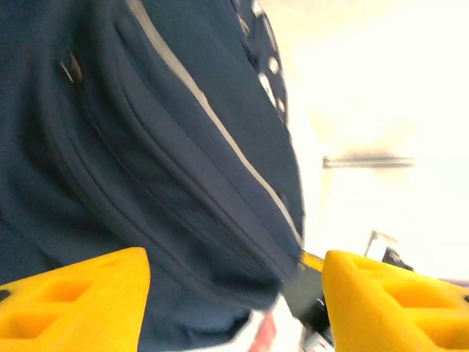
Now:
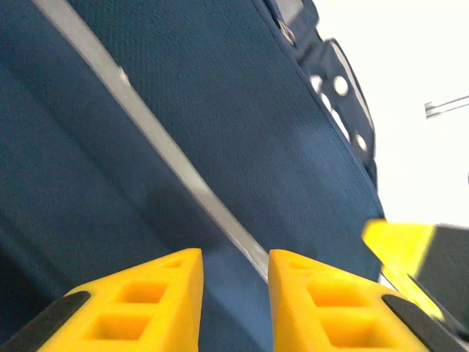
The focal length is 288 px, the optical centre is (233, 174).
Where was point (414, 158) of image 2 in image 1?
[305, 195]
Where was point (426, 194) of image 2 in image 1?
[307, 225]
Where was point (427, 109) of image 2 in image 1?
[324, 160]
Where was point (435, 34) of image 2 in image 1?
[341, 110]
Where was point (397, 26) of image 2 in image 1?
[320, 94]
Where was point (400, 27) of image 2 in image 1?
[321, 96]
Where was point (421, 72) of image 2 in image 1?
[326, 133]
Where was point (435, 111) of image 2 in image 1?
[327, 165]
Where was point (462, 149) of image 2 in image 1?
[337, 198]
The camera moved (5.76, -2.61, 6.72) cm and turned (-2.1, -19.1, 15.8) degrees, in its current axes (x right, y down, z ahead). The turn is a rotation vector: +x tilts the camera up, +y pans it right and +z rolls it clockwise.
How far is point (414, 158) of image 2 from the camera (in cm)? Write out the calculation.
In image 1: (305, 195)
Lens distortion: small
With the camera's turn undone = (305, 195) rotated by (2.1, 19.1, -15.8) degrees = (422, 149)
Shift in y = 149 - 158 = -9 px, too small to triangulate
Estimated depth: about 61.6 cm
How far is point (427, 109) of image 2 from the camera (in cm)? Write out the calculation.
In image 1: (324, 160)
Lens distortion: small
With the camera's turn undone = (324, 160) rotated by (2.1, 19.1, -15.8) degrees = (435, 102)
Shift in x = 435 - 427 = 8 px, too small to triangulate
Estimated depth: about 74.7 cm
